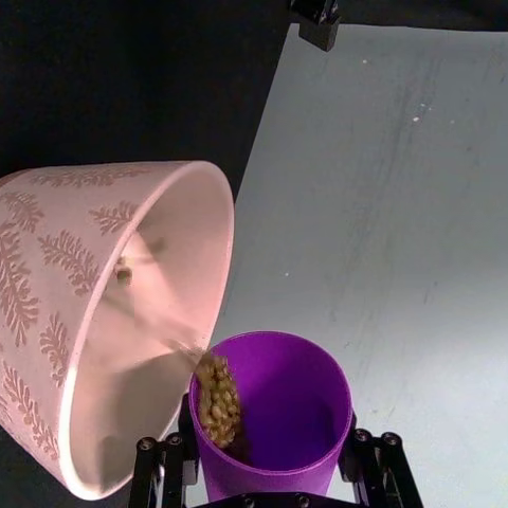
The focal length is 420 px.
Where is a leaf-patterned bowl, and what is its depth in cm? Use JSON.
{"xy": [70, 348], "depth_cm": 10.8}
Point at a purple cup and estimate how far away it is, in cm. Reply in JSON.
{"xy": [293, 388], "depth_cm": 16.4}
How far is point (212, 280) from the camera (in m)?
0.228
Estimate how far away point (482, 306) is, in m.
0.668
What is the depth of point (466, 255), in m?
0.679
